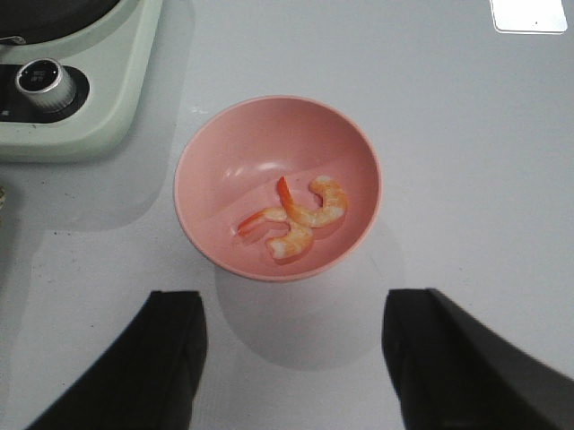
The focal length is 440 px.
<question>Compute the depth of the pink bowl at (224, 152) in camera coordinates.</question>
<answer>It's 320 mm away.</answer>
<question>how far away is point (536, 147) from the camera in this shot</question>
<answer>359 mm from the camera.</answer>
<question>What's the camera's distance to point (50, 50)?</question>
<answer>Close to 336 mm.</answer>
<question>Point (473, 168) vs point (569, 314), which is nearer the lens?</question>
<answer>That would be point (569, 314).</answer>
<question>Tell me the distance between the camera and point (479, 318).</question>
<answer>About 303 mm from the camera.</answer>
<question>Does point (256, 365) lie beyond 100 mm of the camera?</question>
<answer>Yes</answer>
<question>Quick one: depth of point (57, 155)?</question>
<answer>Point (57, 155) sits about 317 mm away.</answer>
